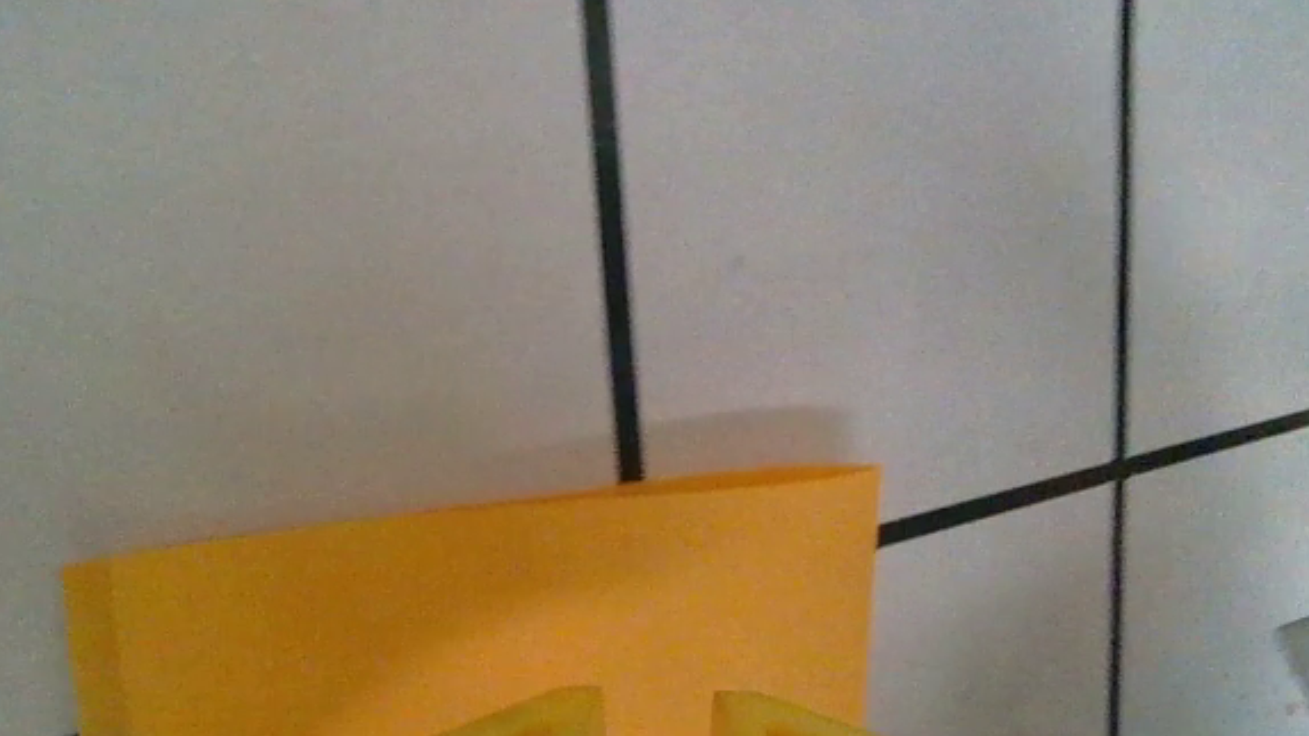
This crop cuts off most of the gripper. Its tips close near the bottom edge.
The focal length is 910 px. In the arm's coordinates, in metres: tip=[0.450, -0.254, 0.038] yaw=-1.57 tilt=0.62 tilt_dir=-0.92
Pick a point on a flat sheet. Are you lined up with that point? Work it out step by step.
Flat sheet: at (489, 582)
Spot straight below the gripper: (564, 658)
Error right in the picture ≈ -0.010 m
Error up in the picture ≈ 0.011 m
Picture right, in the arm's axes = (cos(yaw), sin(yaw)) = (cos(-1.57), sin(-1.57)) = (0.001, -1.000)
Picture up, in the arm's axes = (-sin(yaw), cos(yaw)) = (1.000, 0.001)
Move = error right × picture right + error up × picture up = -0.010 × (0.001, -1.000) + 0.011 × (1.000, 0.001) = (0.011, 0.010) m
New position = tip + move = (0.450, -0.254) + (0.011, 0.010) = (0.461, -0.244) m
Distance to move = √(0.011² + 0.010²) = 0.015 m
Lined up (within 0.02 m)? 0.015 < 0.02, so yes
